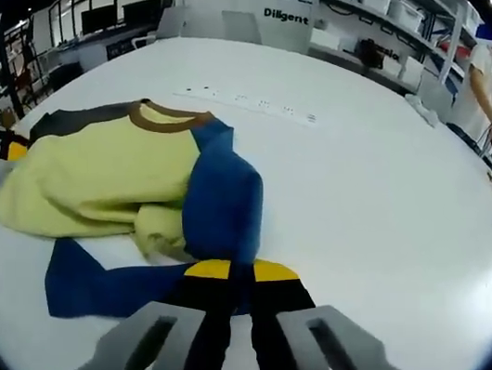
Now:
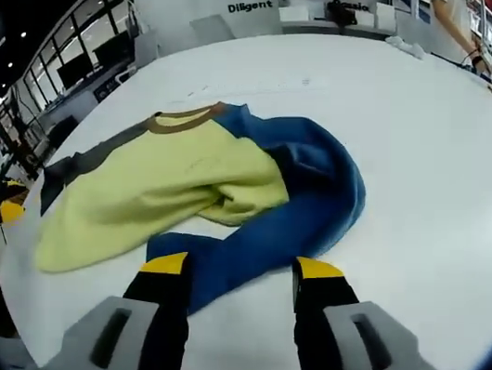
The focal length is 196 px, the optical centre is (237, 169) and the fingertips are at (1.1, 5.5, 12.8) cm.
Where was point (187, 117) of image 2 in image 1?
[169, 117]
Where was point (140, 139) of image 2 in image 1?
[117, 123]
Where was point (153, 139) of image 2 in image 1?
[129, 129]
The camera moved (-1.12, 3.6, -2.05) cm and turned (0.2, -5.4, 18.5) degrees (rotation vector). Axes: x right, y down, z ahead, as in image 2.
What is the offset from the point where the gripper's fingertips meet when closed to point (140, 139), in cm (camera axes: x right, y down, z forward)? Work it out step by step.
Same point in image 1: (117, 123)
Lens distortion: too large to triangulate
Depth ~ 28.5 cm
Right of the camera ~ -15.6 cm
Down from the camera ~ -4.7 cm
Offset = (right, down, depth) - fingertips = (-15.6, -4.7, 28.5) - (1.1, 5.5, 12.8) = (-16.7, -10.2, 15.7) cm
Between the fingers? no
